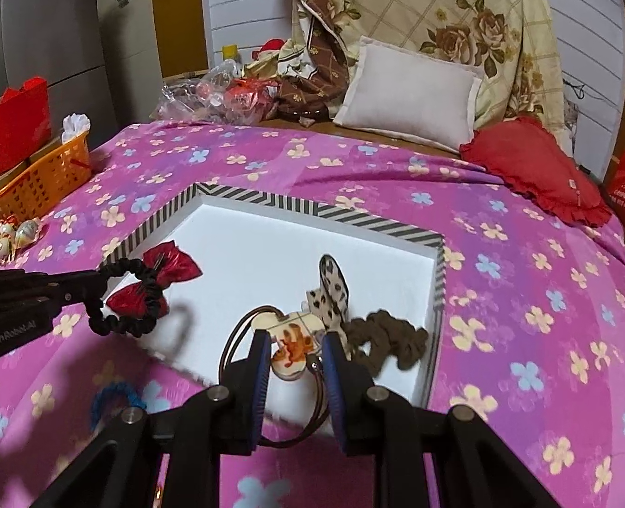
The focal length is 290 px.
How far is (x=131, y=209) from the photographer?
0.372 m

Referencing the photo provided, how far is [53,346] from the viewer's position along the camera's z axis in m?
0.199

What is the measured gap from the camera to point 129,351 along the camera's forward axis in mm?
210

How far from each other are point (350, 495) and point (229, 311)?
18.7 cm

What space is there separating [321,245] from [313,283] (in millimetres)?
58

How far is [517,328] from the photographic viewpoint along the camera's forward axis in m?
0.232

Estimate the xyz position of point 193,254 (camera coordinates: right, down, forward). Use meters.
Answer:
(-0.136, 0.000, 0.306)

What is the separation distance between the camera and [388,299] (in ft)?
0.859

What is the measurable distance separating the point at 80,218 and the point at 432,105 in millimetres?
867

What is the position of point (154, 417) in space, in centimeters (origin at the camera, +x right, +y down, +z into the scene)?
(-4.5, 4.7, 6.3)

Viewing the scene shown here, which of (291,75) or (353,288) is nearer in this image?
(353,288)

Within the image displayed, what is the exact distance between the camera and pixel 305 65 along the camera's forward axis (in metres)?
0.784

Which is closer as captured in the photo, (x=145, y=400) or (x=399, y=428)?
(x=399, y=428)

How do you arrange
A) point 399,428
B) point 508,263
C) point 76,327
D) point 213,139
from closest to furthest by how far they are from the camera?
point 399,428 → point 76,327 → point 508,263 → point 213,139

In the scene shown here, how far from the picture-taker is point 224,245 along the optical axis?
317mm

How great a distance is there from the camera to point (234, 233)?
0.333 meters

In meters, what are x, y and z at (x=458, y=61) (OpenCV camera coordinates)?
(0.489, -0.631, 0.679)

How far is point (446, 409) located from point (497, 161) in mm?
561

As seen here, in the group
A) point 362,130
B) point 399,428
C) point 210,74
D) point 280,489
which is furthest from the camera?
point 210,74

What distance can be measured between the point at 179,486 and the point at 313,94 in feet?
2.905

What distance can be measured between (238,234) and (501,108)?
87.3cm

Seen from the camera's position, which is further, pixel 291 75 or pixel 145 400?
pixel 291 75

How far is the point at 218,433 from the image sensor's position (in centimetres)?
6.2
